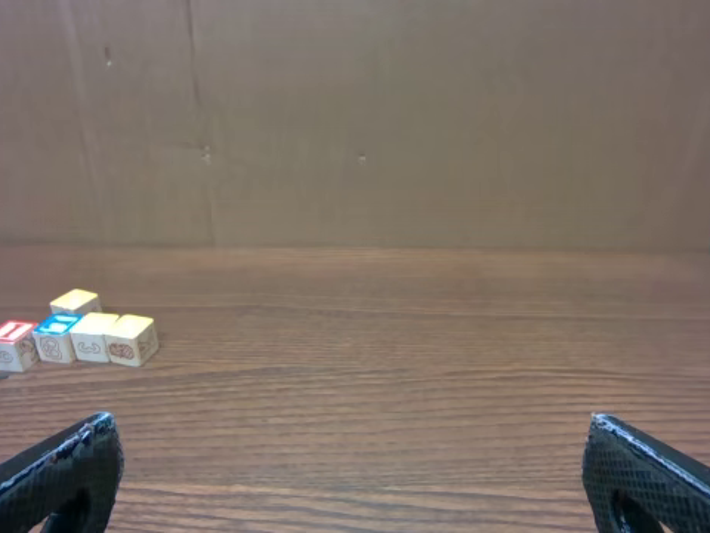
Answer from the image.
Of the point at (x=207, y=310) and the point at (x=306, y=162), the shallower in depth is the point at (x=207, y=310).
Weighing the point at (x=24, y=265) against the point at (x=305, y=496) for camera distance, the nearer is the point at (x=305, y=496).
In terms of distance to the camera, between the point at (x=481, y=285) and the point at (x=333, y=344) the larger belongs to the point at (x=481, y=285).
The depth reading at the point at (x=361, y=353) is 42.8 cm.
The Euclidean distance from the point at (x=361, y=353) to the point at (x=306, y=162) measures 27.2 cm.
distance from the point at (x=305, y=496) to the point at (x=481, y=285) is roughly 33.2 cm
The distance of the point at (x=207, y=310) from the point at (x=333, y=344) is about 14.3 cm.
